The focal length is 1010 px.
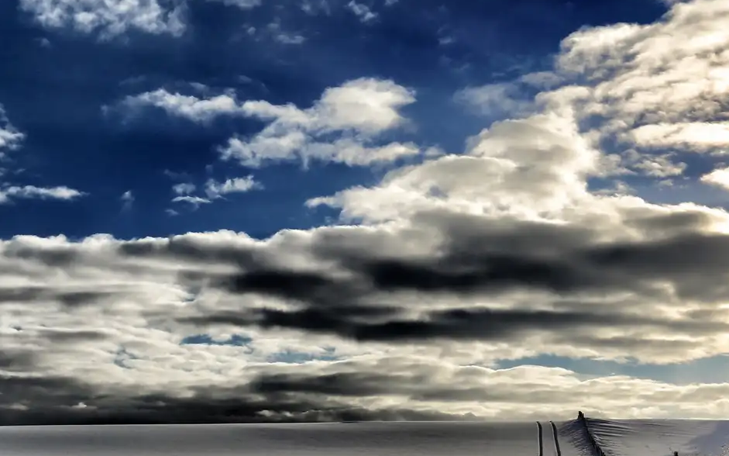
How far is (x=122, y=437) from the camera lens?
68.8 m

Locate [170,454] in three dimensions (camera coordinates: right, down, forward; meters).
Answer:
(-10.65, 12.37, 54.85)

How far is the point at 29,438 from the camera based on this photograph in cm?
6620

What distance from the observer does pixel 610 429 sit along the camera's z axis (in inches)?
3114

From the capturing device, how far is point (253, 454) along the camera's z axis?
55.9 metres

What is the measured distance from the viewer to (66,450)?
5605 centimetres

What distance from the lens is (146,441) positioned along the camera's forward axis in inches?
2567

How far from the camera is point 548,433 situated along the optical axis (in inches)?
3060

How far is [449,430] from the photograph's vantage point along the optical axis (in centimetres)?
8092

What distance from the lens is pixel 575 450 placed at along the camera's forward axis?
64.5m
